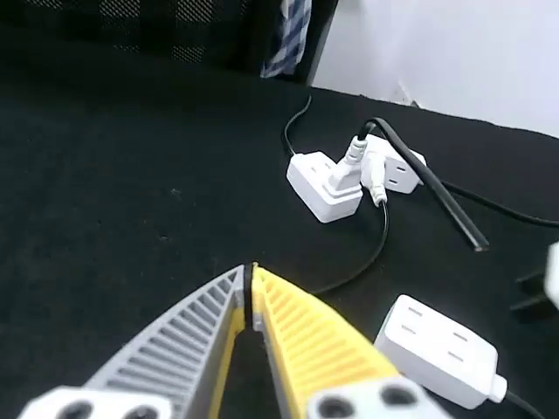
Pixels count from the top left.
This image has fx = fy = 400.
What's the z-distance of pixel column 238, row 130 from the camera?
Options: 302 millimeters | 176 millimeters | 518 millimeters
302 millimeters
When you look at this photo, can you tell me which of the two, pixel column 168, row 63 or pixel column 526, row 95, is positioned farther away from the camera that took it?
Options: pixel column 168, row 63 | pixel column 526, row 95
pixel column 526, row 95
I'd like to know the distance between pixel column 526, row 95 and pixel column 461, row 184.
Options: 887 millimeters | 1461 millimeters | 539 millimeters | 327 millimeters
887 millimeters
